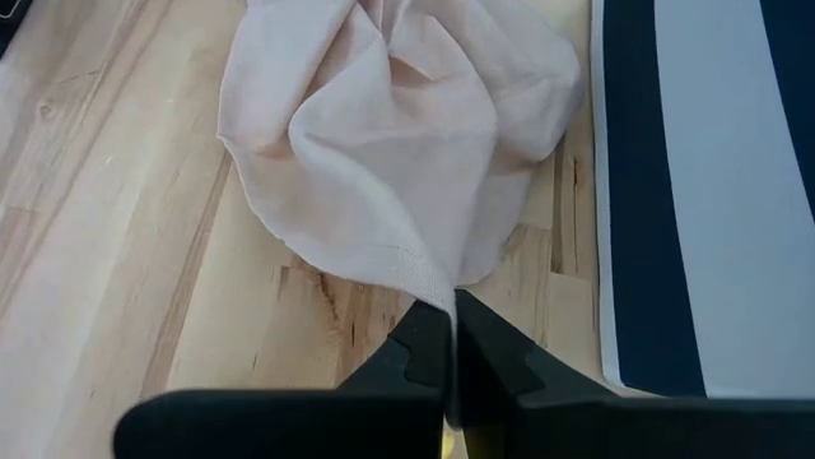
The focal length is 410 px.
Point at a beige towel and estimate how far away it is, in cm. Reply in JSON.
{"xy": [411, 97], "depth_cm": 26.5}
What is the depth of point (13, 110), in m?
0.238
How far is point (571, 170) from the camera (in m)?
0.317
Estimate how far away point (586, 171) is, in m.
0.319
